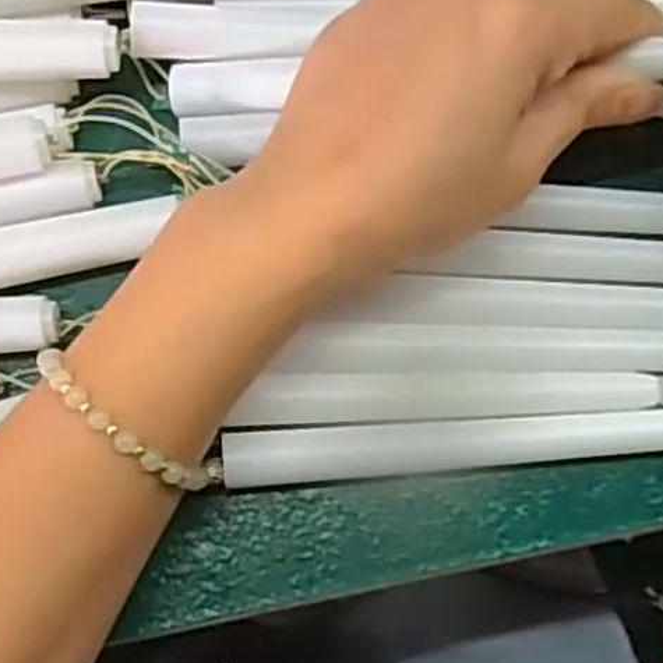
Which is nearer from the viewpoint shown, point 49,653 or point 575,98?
point 49,653

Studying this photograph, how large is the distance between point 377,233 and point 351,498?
0.092 m

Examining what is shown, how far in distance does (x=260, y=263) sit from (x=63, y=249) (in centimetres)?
9.5

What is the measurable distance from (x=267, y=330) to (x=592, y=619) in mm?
342

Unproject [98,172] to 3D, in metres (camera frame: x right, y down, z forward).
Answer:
(-0.075, -0.051, 0.312)

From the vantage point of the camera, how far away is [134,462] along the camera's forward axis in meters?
0.243

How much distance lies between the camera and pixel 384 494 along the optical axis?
0.307 meters

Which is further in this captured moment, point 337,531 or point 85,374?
point 337,531

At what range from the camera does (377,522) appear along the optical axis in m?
0.305

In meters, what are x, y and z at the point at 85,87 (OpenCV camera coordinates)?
(-0.082, -0.081, 0.327)

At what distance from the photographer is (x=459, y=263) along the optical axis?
310 millimetres

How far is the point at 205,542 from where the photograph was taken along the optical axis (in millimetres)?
301

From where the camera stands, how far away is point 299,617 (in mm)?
510

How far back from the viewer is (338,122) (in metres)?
0.260

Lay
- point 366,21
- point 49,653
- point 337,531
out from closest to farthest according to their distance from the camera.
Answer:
point 49,653
point 366,21
point 337,531

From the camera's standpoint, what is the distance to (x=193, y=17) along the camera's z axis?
1.037 feet

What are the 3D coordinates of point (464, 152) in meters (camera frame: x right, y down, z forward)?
(0.033, -0.045, 0.255)

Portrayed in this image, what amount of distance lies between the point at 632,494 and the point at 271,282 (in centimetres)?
13.9

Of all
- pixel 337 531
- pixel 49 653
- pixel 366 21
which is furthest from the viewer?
pixel 337 531

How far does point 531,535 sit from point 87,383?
0.146m

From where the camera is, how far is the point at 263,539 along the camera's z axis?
0.990 feet

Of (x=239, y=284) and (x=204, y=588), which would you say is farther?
(x=204, y=588)

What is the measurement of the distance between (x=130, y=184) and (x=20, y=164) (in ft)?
0.125
